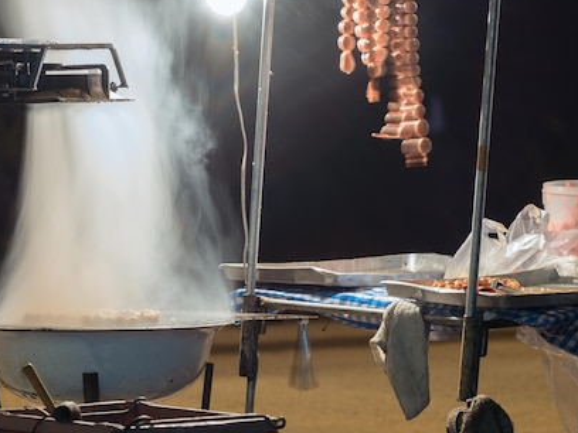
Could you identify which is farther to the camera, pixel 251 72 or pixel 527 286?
pixel 251 72

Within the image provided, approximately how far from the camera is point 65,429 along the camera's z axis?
6309 millimetres

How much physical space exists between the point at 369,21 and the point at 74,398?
2303mm

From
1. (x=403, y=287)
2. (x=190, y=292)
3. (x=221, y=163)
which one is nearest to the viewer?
(x=403, y=287)

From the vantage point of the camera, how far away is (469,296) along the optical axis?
6.90m

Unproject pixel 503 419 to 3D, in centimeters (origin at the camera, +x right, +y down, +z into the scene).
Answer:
(63, 60, 678)

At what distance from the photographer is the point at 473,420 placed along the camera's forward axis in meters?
6.72

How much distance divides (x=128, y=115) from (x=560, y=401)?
2.16 m

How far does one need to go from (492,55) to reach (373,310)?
106 cm

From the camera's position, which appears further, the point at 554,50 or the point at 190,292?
the point at 554,50

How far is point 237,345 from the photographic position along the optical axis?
68.8 feet

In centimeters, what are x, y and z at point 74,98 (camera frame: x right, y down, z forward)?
(-68, -38, 729)

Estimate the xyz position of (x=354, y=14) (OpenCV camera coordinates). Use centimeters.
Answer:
(26, -79, 898)

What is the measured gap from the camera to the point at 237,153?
27.5 meters

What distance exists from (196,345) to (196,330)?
0.14 m

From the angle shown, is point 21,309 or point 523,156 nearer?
point 21,309

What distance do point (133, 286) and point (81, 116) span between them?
66 cm

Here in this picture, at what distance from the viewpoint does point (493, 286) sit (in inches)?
284

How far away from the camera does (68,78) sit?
7.31 meters

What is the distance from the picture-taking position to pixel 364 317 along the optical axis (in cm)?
791

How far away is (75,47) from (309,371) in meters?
1.69

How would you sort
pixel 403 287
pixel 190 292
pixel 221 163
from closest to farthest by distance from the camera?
1. pixel 403 287
2. pixel 190 292
3. pixel 221 163

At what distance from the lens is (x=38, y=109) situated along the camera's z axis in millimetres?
8401
